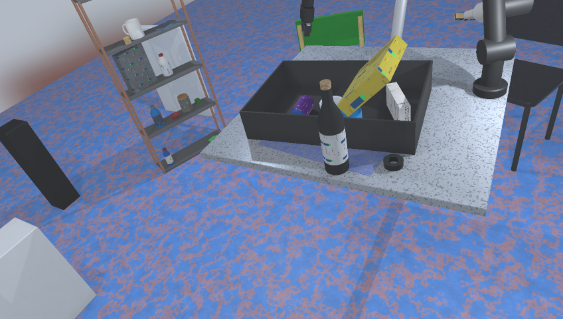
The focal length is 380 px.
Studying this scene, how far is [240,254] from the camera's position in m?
2.143

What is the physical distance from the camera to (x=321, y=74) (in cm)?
159.9

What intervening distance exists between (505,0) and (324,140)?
75.0 cm

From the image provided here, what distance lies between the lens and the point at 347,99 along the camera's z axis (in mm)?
1235

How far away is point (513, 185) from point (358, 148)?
54.33 inches

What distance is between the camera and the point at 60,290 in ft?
6.319

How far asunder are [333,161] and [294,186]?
1354mm

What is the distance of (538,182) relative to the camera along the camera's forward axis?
2.124 meters

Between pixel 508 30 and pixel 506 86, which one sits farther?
pixel 508 30

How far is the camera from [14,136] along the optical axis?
2.419m

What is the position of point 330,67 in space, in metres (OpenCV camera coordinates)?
(0.198, -0.373, 1.560)

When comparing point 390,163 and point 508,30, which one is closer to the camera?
point 390,163

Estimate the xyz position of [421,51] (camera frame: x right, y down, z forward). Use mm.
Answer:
(625, -480, 1711)

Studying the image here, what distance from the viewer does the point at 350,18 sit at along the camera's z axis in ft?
7.768

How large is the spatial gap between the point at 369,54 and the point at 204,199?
4.683 feet

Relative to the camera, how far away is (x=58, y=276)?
1.907 m

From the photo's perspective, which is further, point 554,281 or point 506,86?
point 554,281
